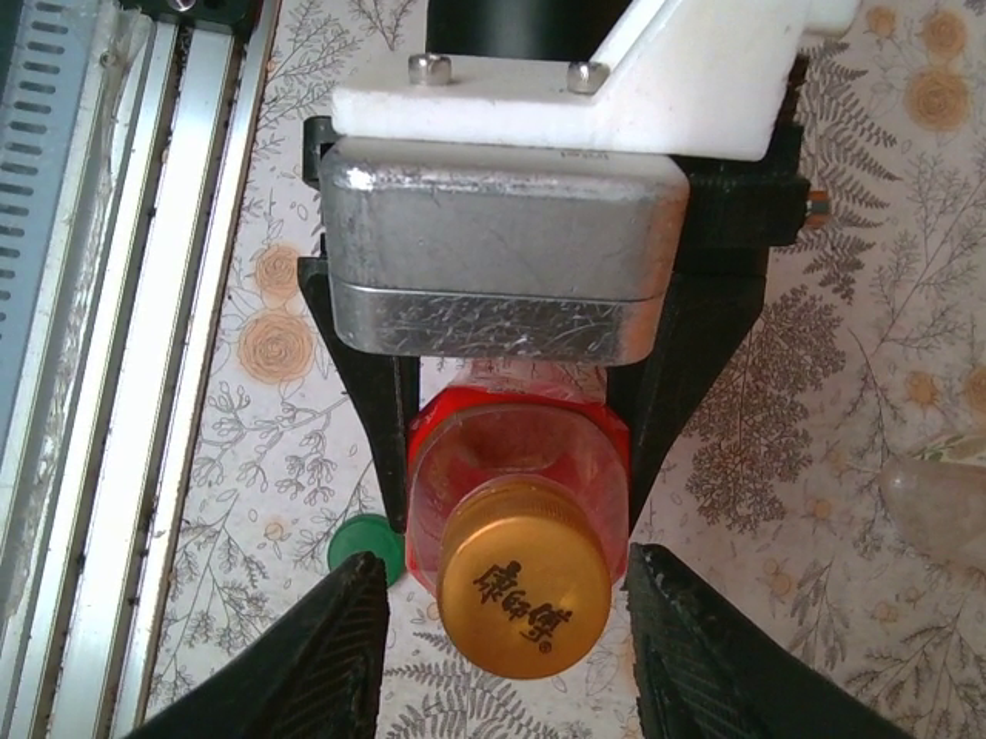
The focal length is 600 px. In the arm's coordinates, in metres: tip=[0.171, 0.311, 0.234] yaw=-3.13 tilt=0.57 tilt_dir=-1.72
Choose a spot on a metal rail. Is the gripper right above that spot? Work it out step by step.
Metal rail: pixel (139, 308)
Spot straight below the gripper: (507, 574)
Error right in the picture ~ -0.168 m
Error up in the picture ~ 0.090 m
Picture right, in the arm's axes = (cos(yaw), sin(yaw)) = (cos(-3.13), sin(-3.13)) = (-1.000, -0.012)
Picture up, in the arm's axes = (-sin(yaw), cos(yaw)) = (0.012, -1.000)
Move = error right * picture right + error up * picture up = -0.168 * (-1.000, -0.012) + 0.090 * (0.012, -1.000) = (0.169, -0.088) m
Goal = tip + move = (0.171, 0.311) + (0.169, -0.088) = (0.340, 0.223) m
Distance to move = sqrt(0.169**2 + (-0.088)**2) = 0.191 m
Lined up (within 0.02 m)? 0.191 >= 0.02, so no
